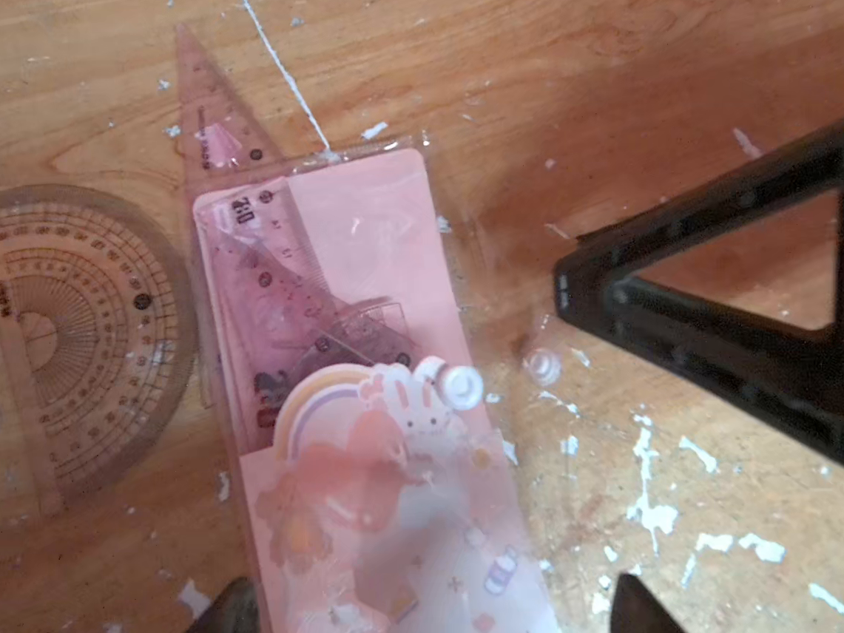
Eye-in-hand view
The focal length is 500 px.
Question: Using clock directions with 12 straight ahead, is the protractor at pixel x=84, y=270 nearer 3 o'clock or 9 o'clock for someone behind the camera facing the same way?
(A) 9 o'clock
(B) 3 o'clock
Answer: A

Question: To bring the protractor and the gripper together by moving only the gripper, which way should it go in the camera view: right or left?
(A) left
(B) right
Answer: A

